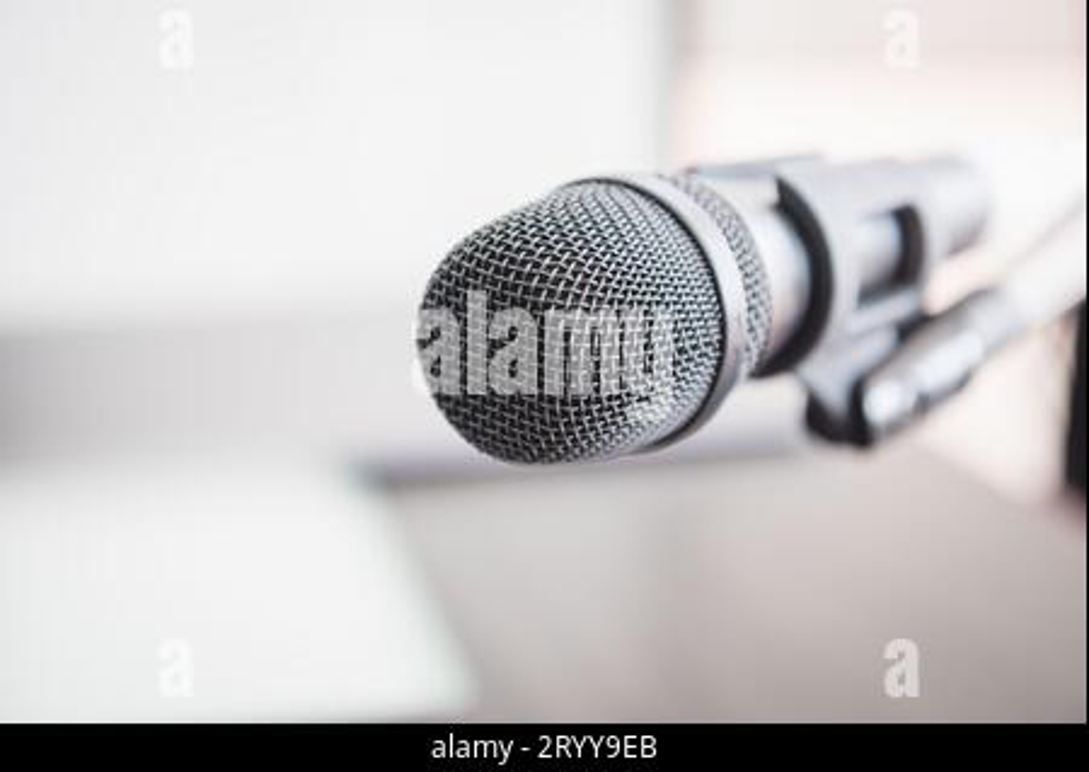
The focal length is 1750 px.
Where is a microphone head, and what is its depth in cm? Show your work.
Pixel: (577, 327)
Endpoints: (431, 390), (734, 223)
Apparent size = sqrt((734 - 431)**2 + (390 - 223)**2) = 346 px
True size ~ 6.1 cm
Depth = focal length * true size / apparent size = 1750 * 6.1 / 346 = 30.9 cm
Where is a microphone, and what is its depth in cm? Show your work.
Pixel: (678, 294)
Endpoints: (427, 376), (983, 197)
Apparent size = sqrt((983 - 427)**2 + (376 - 197)**2) = 584 px
True size ~ 10.5 cm
Depth = focal length * true size / apparent size = 1750 * 10.5 / 584 = 31.5 cm
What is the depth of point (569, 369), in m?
0.306
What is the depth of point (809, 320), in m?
0.334
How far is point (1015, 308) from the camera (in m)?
0.378
